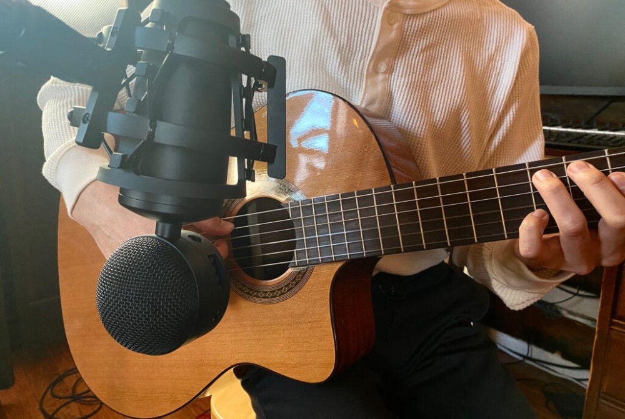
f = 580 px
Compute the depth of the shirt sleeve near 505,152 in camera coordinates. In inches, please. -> 26.1 in
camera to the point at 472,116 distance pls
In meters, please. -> 0.638 m
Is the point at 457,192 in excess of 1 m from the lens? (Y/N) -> N
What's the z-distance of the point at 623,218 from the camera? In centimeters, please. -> 48.4 cm
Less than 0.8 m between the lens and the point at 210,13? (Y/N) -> Y
